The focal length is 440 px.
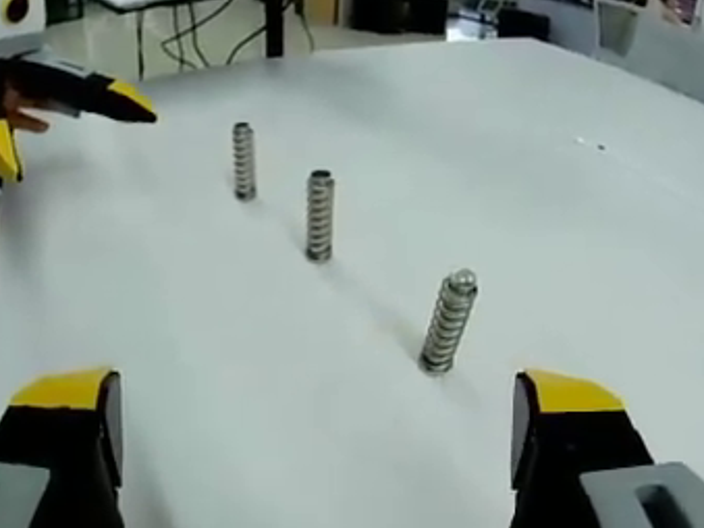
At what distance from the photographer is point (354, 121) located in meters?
0.465

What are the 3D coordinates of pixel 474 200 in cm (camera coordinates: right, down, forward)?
(10.0, -4.9, 34.5)

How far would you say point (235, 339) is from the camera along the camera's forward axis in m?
0.220

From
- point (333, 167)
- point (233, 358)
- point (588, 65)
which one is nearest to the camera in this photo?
point (233, 358)

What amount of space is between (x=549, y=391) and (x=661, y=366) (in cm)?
19.8

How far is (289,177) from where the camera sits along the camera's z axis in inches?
14.08

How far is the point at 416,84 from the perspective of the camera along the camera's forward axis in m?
0.601

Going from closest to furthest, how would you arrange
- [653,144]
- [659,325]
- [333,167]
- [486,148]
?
[659,325] < [333,167] < [486,148] < [653,144]

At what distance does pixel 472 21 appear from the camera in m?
4.428

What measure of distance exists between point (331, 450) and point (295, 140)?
31.8cm

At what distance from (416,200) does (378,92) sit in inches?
11.15

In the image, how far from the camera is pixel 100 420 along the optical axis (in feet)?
0.215

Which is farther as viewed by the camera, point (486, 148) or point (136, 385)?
point (486, 148)

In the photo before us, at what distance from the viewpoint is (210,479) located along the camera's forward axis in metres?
0.160

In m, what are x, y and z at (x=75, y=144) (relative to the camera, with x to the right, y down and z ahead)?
(-0.294, -0.119, 0.390)

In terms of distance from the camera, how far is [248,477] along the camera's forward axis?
163 mm

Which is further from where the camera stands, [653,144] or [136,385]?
[653,144]

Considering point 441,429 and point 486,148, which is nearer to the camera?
point 441,429

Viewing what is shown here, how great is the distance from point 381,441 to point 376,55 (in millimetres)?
719

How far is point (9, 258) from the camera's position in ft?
0.800

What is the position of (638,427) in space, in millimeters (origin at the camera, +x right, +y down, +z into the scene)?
(147, 90, 181)

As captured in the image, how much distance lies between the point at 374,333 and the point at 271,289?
0.216 ft

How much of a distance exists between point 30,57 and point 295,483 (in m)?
0.335
